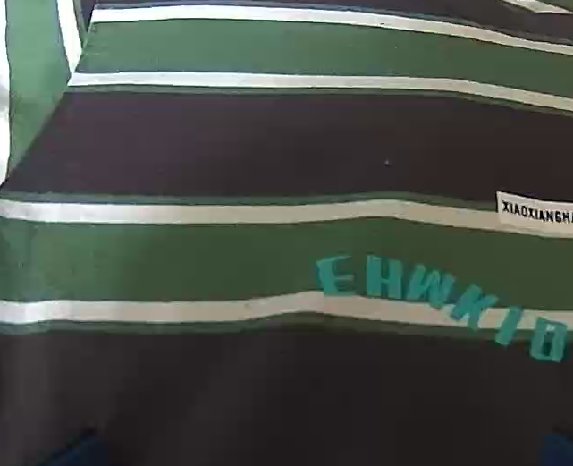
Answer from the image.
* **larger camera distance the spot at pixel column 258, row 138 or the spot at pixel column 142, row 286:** the spot at pixel column 258, row 138
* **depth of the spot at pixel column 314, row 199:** 19.1 cm
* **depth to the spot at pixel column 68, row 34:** 22.6 cm
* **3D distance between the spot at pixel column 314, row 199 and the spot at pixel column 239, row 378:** 5.8 cm
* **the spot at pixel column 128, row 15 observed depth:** 22.9 cm
